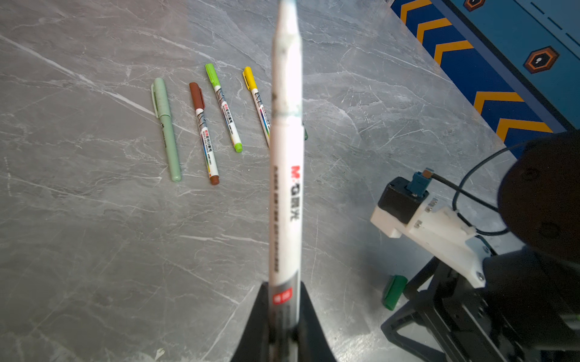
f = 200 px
Tell me how far into the scene the sage-green pen near (166,131) sits, measured from the camera.
0.240 m
how far is the cap near (393,291) from the brown-capped pen near (204,134) in real life
0.284 m
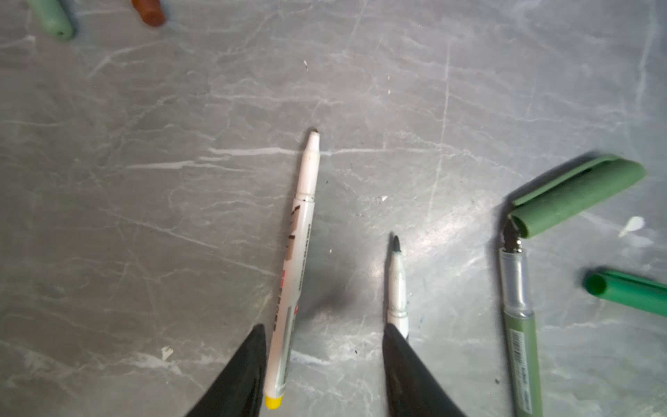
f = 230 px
Tell me how far into the scene the dark green cap near (577,195) sits, measured from the camera.
0.106 m
how far is the dark green cap near (577,195) from the dark green pen near (519,324) in real life
0.062 m
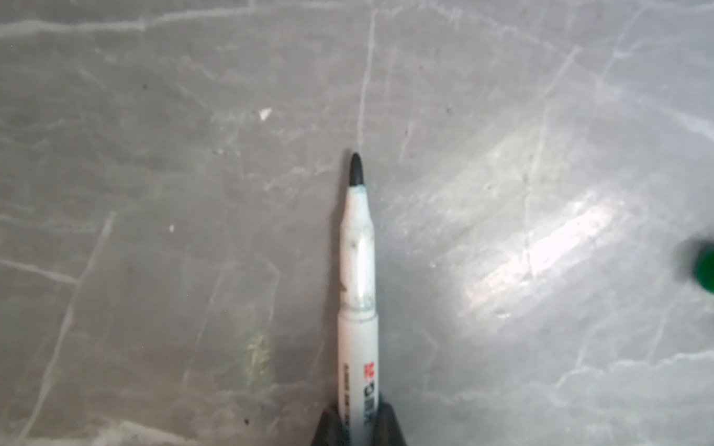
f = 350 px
Tell me how far into the scene the white-barrelled pen near (358,297) sits, measured from the camera.
0.085 m
how far is point (176,391) from point (387,213) in real life
0.073 m
